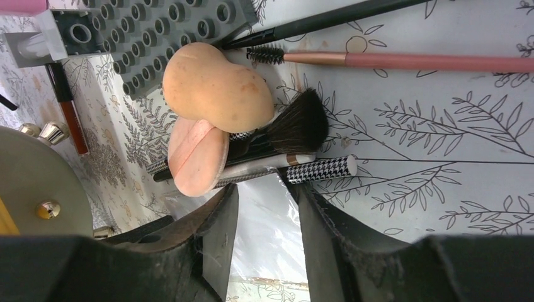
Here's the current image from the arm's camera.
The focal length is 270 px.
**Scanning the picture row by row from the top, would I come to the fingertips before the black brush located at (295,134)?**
No.

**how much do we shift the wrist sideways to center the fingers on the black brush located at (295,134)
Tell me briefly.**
Probably 13 mm to the right.

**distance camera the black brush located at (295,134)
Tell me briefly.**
Depth: 128 mm.

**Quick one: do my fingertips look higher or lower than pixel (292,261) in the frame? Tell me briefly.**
The fingertips are higher in the frame.

